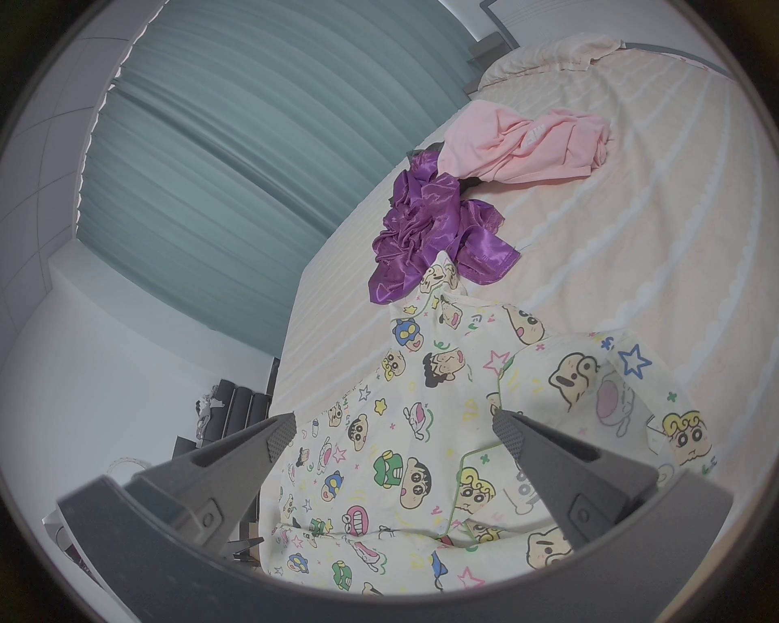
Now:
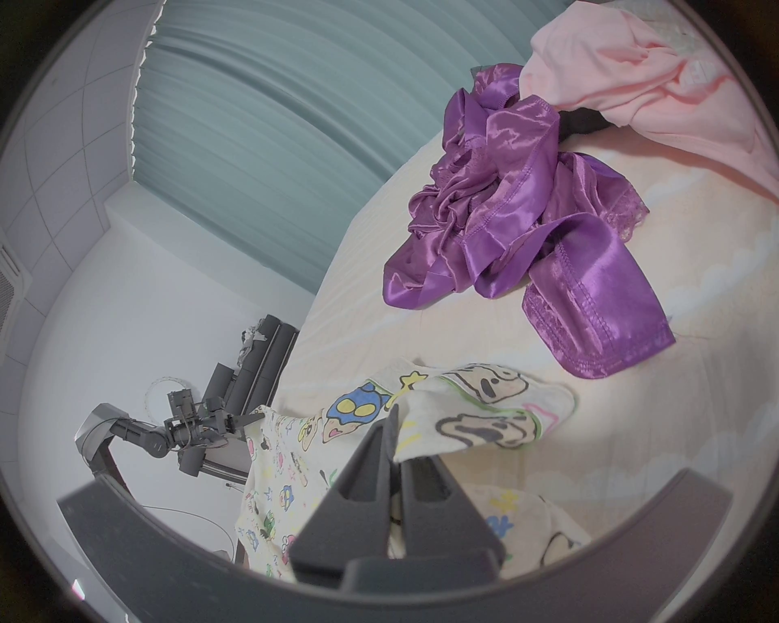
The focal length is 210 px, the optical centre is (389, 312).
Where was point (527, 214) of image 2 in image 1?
[450, 234]
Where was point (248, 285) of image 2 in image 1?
[197, 350]
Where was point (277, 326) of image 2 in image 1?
[232, 390]
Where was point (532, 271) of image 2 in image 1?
[457, 256]
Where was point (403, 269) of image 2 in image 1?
[385, 280]
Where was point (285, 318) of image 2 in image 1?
[239, 381]
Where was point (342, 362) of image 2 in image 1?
[349, 357]
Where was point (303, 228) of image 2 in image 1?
[250, 286]
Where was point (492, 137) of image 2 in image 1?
[425, 199]
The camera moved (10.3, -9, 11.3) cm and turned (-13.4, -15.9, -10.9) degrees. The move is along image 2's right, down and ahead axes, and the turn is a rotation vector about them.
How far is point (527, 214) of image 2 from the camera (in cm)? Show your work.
Same point in image 1: (450, 234)
Lens distortion: too large to triangulate
Depth ≈ 13.0 cm
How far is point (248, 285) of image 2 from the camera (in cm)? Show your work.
Same point in image 1: (197, 350)
Lens distortion: too large to triangulate
Depth ≈ 192.8 cm
